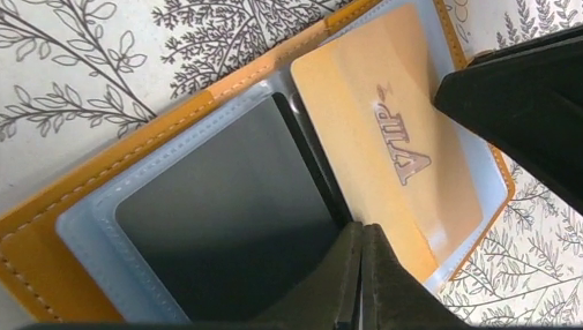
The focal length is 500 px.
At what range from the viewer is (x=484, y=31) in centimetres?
20.1

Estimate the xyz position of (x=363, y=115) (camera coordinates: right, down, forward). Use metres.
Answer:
(0.022, -0.015, 0.148)

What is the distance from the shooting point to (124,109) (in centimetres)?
12.0

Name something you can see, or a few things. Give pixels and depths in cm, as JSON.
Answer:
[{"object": "tan card marked VIP", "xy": [387, 137], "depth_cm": 15.4}, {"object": "dark panel", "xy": [225, 207], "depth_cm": 12.5}]

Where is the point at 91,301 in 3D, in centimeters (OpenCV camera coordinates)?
(-4.1, 2.9, 11.0)

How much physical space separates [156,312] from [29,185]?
3.7cm

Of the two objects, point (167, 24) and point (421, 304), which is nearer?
point (421, 304)

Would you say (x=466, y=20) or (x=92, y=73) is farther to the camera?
(x=466, y=20)

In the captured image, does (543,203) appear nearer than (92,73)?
No

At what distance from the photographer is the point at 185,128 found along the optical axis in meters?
0.124

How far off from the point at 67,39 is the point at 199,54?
0.029 metres

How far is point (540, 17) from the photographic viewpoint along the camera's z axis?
0.230 m

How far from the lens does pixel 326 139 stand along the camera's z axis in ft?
0.459

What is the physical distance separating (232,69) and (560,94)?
92 mm

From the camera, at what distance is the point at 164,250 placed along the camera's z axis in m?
0.115

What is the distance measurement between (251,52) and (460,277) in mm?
120

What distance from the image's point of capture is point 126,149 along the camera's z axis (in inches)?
4.63

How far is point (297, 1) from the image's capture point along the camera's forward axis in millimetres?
147
